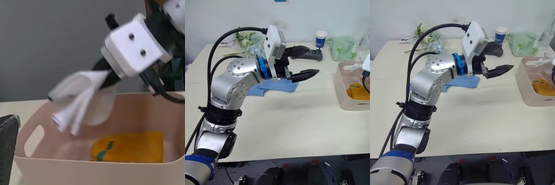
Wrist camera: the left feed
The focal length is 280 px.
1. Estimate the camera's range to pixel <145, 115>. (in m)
0.468 meters
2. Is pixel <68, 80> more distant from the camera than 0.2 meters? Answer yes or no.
Yes
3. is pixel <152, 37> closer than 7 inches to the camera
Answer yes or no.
No
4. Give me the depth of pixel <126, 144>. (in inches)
16.6 inches
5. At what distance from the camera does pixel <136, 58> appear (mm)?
276 millimeters
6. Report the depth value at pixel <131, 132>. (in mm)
487 millimeters
